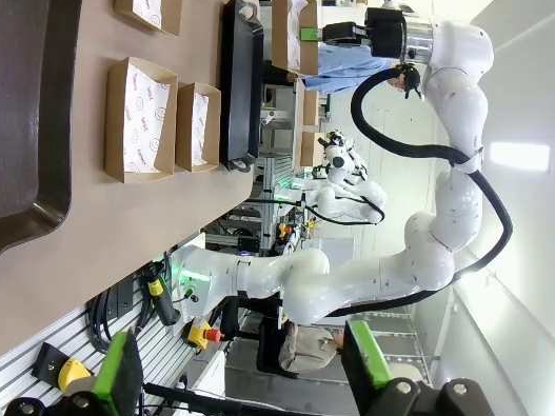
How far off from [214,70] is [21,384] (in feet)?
2.201

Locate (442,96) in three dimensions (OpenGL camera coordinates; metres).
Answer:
(0.287, 0.191, -0.600)

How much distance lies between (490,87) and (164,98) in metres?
4.001

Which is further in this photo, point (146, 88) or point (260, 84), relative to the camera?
point (260, 84)

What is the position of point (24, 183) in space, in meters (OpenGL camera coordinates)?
(-0.218, 0.021, -0.280)

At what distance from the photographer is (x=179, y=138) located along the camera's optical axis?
0.580 m

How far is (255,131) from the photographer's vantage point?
3.330ft

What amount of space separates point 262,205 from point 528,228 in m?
2.127

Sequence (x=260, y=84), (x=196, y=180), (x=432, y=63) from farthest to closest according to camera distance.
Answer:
(x=260, y=84)
(x=196, y=180)
(x=432, y=63)

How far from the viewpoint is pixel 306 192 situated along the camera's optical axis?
9.882 ft

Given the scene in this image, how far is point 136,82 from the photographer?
44.8 cm

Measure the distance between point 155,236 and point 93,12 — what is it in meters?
0.330

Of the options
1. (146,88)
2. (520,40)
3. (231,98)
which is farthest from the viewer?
(520,40)

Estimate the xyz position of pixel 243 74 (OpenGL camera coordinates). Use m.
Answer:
(-0.079, 0.326, -0.890)

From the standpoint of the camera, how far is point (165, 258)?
901mm

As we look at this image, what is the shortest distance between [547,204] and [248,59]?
2.538 m

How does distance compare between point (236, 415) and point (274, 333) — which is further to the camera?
point (274, 333)

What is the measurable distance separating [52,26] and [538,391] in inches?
117.40

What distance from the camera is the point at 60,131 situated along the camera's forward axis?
0.970 feet

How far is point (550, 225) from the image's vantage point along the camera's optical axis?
2270 mm

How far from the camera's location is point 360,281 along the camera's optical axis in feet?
2.958

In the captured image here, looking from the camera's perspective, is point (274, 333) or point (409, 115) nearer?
point (274, 333)

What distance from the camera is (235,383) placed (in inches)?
150.98
